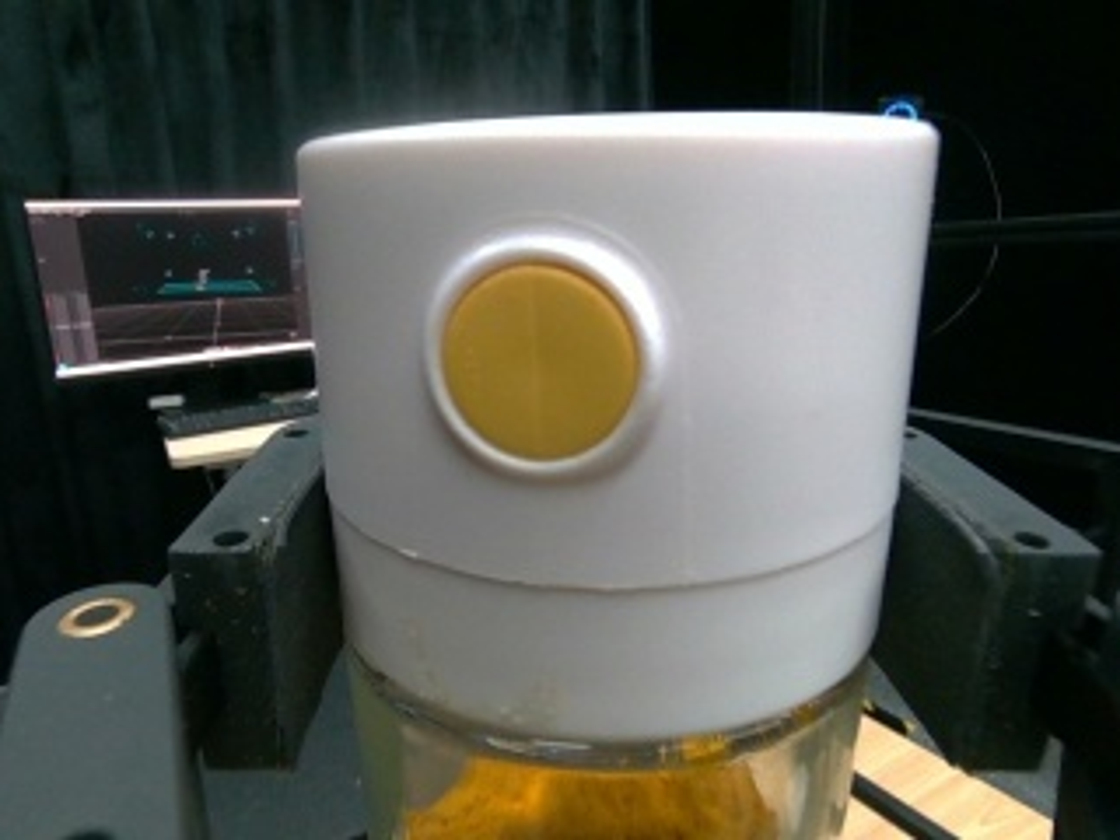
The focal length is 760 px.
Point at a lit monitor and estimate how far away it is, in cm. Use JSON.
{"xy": [166, 278], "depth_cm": 153.7}
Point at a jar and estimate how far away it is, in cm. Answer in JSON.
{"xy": [614, 435], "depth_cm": 5.9}
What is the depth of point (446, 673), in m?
0.069
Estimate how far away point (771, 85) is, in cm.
150.2
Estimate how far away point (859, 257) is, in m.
0.059
